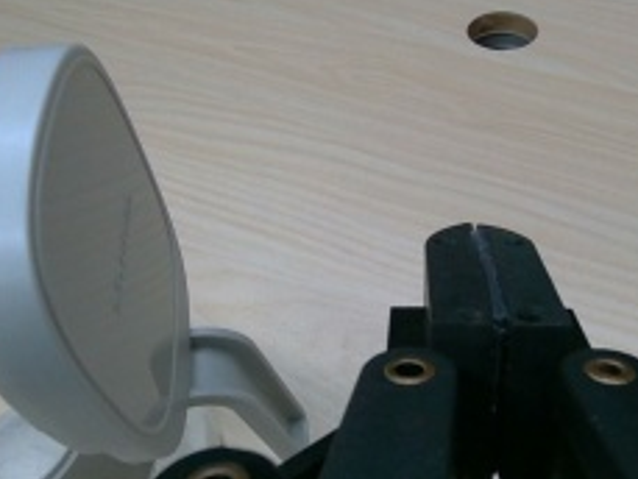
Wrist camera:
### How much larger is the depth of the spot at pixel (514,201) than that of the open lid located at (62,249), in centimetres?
Around 20.1 cm

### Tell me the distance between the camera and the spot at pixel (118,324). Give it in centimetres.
Around 12.4 cm

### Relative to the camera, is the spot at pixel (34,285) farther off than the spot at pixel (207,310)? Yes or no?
No

